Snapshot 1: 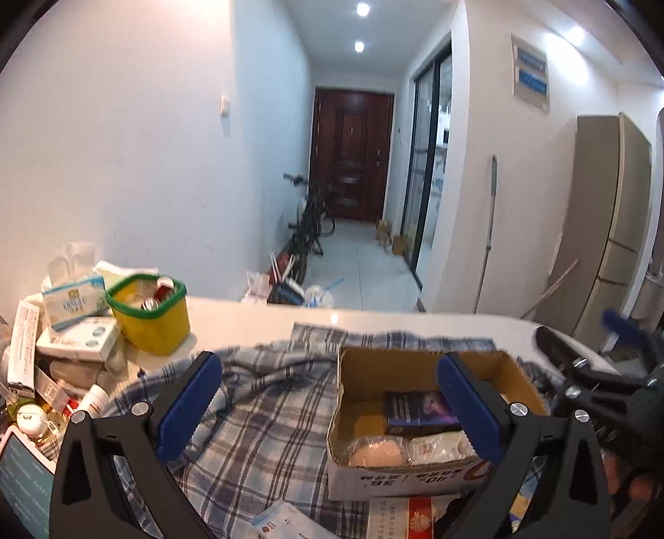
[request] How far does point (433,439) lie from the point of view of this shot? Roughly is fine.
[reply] Looks like 8 inches.
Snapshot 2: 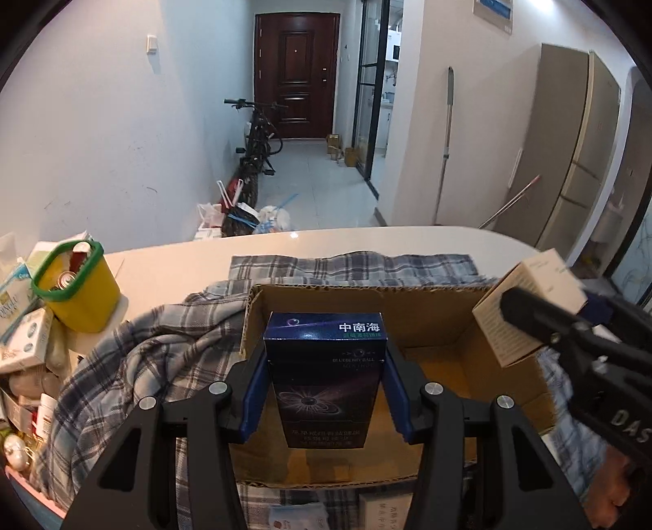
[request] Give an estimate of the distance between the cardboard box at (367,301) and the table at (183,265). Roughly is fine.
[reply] Around 11 inches, point to point.
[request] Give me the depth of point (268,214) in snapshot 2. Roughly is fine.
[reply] It's 56 inches away.
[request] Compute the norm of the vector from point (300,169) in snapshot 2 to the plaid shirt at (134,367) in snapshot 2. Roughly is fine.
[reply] 105 inches or so.
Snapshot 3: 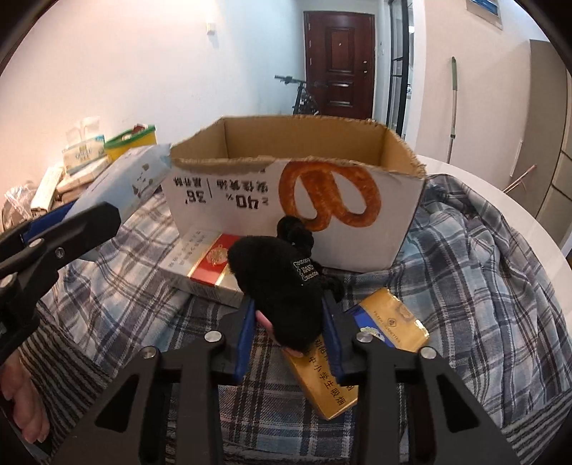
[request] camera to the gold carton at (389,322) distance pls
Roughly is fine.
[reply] About 5 inches from the camera.
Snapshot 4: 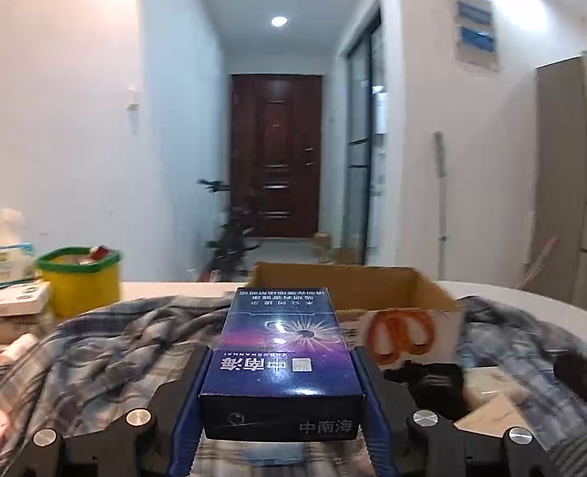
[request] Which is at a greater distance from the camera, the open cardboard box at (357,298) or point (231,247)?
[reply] Point (231,247), by depth.
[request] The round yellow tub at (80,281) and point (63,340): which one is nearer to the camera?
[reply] Should be point (63,340).
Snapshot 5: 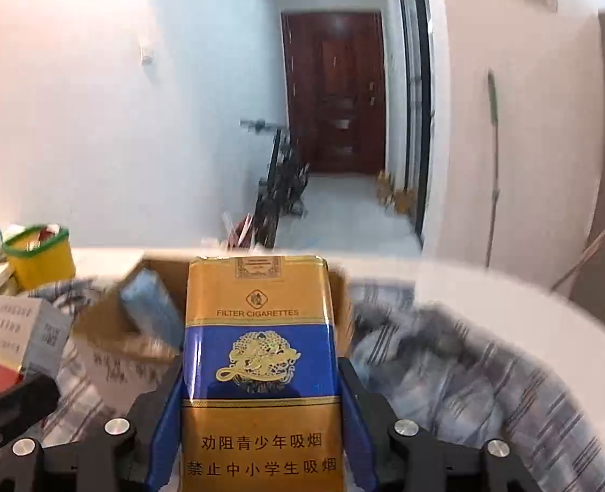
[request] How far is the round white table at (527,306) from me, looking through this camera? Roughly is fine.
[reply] 16 inches, roughly.
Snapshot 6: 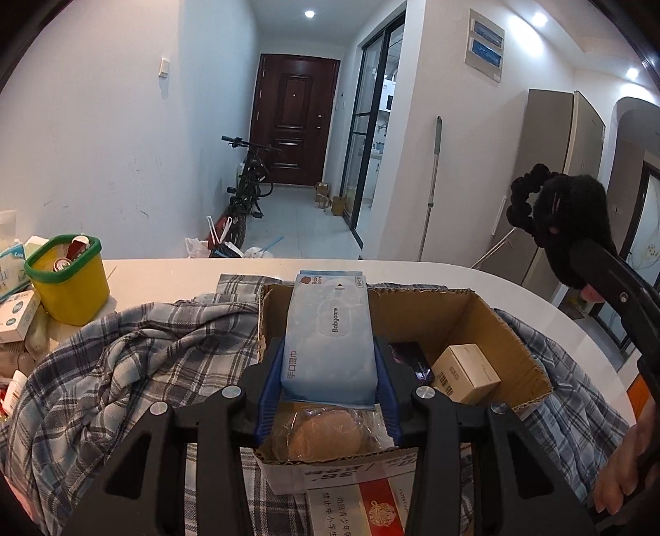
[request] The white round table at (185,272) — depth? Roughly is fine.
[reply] I'd estimate 14 inches.
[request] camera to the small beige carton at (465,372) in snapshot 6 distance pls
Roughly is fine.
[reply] That's 7 inches.
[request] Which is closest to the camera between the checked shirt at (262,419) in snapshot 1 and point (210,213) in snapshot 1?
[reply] It's the checked shirt at (262,419) in snapshot 1.
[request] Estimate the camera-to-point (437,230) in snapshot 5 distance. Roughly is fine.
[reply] Roughly 60 inches.
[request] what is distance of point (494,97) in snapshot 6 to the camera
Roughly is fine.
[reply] I'd say 42 inches.
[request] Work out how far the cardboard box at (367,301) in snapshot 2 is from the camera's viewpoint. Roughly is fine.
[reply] The camera is 7 inches from the cardboard box at (367,301) in snapshot 2.
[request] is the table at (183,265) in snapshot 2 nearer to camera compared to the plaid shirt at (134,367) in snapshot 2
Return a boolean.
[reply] false
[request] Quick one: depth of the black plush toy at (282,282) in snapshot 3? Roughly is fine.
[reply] It's about 4 inches away.
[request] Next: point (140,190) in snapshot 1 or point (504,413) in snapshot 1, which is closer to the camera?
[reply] The closer one is point (504,413) in snapshot 1.
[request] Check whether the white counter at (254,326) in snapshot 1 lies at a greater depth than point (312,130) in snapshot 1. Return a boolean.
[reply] false
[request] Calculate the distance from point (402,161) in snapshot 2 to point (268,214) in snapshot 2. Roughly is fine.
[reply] It comes to 34 inches.
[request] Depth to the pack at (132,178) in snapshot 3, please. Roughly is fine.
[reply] Maybe 4 inches.
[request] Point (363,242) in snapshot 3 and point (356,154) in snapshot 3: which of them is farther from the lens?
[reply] Point (356,154) in snapshot 3 is further.
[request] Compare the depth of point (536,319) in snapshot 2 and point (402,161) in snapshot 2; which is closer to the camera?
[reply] The nearer one is point (536,319) in snapshot 2.
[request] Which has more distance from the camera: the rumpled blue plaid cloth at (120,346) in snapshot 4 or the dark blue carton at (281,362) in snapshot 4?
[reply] I think the rumpled blue plaid cloth.
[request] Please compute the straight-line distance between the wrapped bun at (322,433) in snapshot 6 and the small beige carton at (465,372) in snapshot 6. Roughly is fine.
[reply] About 5 inches apart.
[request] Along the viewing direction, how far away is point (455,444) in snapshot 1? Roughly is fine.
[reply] Its depth is about 8 inches.
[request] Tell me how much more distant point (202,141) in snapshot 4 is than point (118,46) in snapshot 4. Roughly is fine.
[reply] My estimate is 65 inches.
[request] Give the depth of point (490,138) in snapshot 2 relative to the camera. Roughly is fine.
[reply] It's 46 inches away.
